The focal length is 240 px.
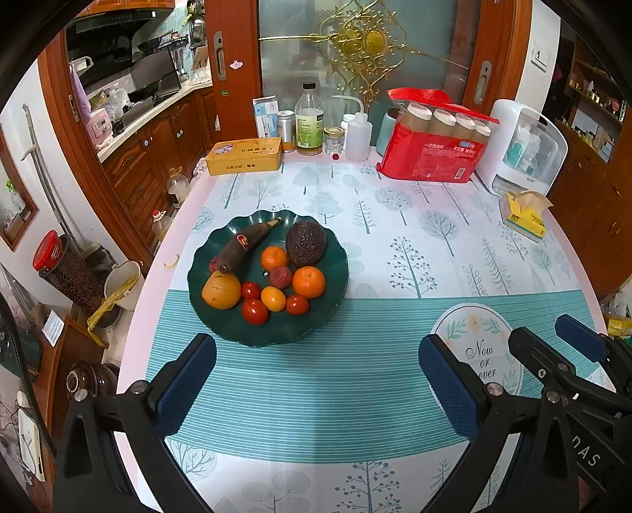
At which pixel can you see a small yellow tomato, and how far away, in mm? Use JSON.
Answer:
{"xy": [273, 299], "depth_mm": 311}

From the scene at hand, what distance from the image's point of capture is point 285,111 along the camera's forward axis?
0.54 m

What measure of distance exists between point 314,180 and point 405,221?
0.22 metres

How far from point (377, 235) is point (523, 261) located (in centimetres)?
36.9

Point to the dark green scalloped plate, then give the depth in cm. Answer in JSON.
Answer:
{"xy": [221, 328], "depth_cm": 29.2}

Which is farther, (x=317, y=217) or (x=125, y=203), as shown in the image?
(x=125, y=203)

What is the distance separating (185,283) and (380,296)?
309 mm

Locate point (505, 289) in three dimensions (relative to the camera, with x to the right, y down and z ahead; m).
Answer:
(0.368, 0.041, 0.361)

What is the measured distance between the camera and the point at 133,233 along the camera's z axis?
0.99m

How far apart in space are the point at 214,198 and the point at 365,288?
367 mm

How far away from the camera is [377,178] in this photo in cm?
53.5

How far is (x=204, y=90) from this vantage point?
144.7cm

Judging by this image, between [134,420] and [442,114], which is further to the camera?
[442,114]

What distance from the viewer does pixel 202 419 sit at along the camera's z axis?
23.8 cm

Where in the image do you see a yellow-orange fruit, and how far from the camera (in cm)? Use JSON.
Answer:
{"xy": [221, 291], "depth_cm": 29.5}

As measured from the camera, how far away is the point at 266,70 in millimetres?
480

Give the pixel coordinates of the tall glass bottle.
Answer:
(309, 122)

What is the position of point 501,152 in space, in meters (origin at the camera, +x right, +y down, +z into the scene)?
(0.487, -0.303, 0.440)

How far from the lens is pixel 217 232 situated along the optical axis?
38.8 cm

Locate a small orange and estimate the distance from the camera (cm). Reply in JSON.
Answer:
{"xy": [273, 257], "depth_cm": 33.8}

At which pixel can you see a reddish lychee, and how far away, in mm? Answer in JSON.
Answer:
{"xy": [281, 276], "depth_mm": 320}

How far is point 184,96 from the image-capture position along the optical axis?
1.32m
